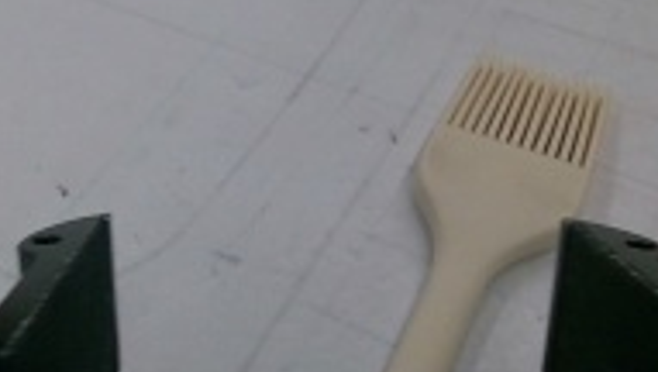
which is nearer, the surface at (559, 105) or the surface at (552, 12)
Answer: surface at (559, 105)
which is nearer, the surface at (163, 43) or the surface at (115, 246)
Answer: surface at (115, 246)
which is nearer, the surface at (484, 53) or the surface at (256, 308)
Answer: surface at (256, 308)
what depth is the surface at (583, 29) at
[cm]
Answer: 19.2
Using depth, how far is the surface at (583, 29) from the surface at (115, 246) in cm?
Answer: 12.5
